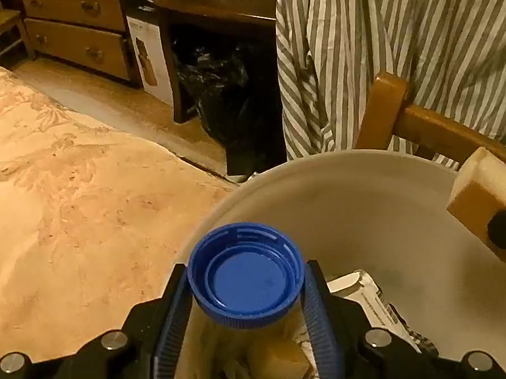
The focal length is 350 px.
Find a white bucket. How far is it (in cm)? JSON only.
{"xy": [413, 206], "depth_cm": 25.5}
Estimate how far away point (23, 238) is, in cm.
22.0
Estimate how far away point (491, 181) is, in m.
0.13
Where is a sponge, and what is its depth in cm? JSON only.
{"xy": [478, 194], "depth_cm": 13.9}
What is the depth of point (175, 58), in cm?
91.7
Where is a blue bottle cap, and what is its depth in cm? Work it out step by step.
Location: (245, 274)
Endpoints: (223, 226), (272, 324)
Apparent span = sqrt((272 - 223)**2 + (324 - 226)**2) = 110 px
Real span ~ 3.8 cm
Depth = focal length * real span / apparent span = 350 * 3.8 / 110 = 12.1 cm
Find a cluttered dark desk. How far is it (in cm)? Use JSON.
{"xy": [222, 3], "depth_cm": 72.3}
